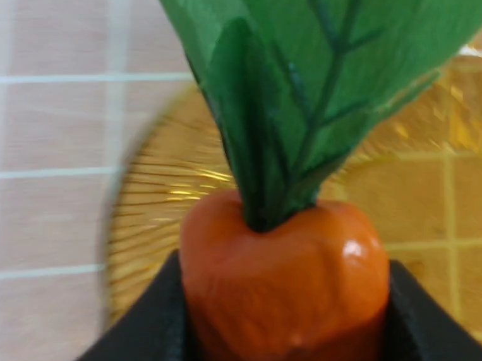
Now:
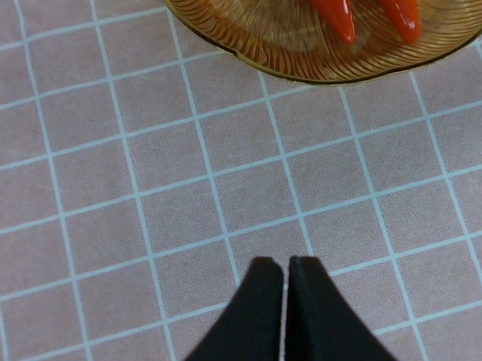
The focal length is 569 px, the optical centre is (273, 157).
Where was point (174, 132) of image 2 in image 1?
out of view
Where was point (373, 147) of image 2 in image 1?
out of view
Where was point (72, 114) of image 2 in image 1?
out of view
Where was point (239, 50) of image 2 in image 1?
out of view
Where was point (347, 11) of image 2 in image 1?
out of view
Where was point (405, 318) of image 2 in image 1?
out of view
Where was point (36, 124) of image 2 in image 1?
out of view
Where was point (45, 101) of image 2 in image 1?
out of view
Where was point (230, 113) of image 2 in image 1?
out of view
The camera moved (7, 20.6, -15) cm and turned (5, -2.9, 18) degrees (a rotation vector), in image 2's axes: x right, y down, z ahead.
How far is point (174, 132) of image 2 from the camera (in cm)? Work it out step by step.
Same point in image 1: out of view, so can't triangulate
Estimated depth ≈ 36.2 cm
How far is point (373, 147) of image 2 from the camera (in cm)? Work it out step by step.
Same point in image 1: out of view, so can't triangulate
Estimated depth ≈ 35.9 cm
